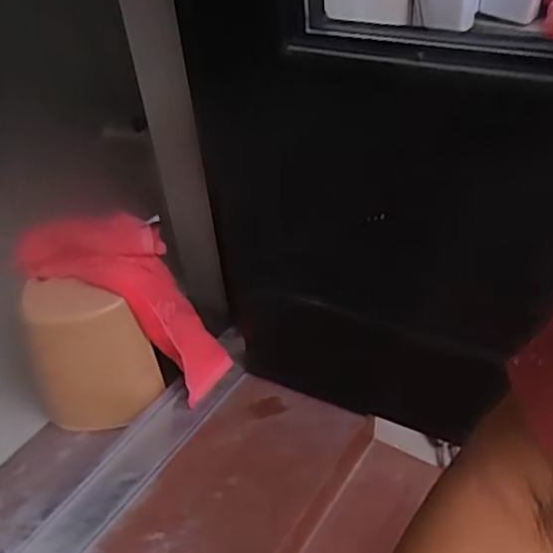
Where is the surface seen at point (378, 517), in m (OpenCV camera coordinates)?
(0.175, 0.413, 1.077)

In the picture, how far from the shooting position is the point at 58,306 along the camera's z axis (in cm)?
103.6

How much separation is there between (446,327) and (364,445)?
0.354m

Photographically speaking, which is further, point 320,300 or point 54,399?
point 54,399

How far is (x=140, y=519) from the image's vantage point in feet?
3.207

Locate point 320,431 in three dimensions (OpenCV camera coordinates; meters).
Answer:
(0.079, 0.276, 1.123)

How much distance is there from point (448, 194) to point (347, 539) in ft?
2.002

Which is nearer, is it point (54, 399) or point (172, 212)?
point (54, 399)

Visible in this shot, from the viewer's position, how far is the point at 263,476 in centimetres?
104.7

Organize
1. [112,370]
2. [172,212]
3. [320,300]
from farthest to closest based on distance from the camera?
1. [172,212]
2. [112,370]
3. [320,300]

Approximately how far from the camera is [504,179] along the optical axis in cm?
68.6

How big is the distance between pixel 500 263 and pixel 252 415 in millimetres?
547

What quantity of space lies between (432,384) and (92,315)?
1.843ft

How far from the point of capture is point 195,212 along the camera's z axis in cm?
123.3

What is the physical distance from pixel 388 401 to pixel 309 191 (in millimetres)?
393

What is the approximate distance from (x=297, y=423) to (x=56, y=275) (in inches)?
19.59

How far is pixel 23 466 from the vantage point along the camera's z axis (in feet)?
3.553

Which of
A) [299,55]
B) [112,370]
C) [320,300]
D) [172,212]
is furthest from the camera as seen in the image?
[172,212]

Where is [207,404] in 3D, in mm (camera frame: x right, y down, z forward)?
(-126, 233, 1154)

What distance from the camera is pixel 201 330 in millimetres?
1169

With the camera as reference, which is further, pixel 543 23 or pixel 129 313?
pixel 543 23

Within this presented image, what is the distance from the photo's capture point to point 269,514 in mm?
1014

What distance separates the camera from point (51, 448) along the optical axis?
113.1 cm
